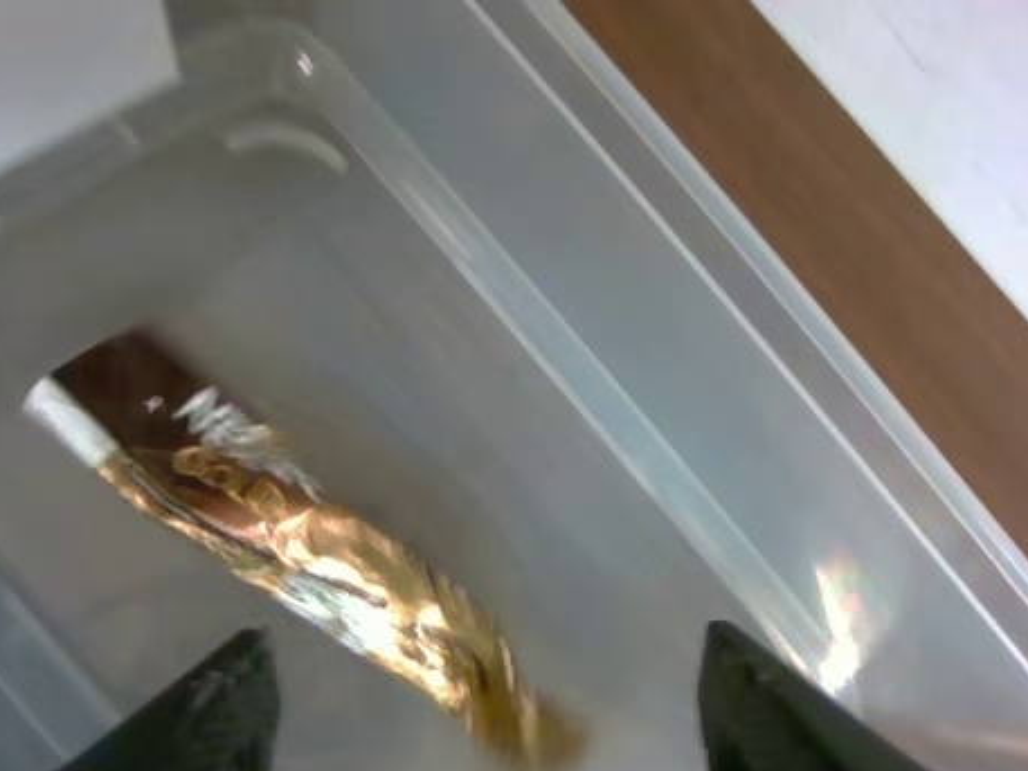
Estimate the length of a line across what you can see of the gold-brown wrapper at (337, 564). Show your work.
Actual span ≈ 15.0 cm
Endpoints: (177, 450), (583, 741)
Apparent span = √((583 − 177)² + (741 − 450)²) = 500 px
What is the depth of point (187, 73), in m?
0.235
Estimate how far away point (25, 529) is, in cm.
19.9
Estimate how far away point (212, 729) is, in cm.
7.3
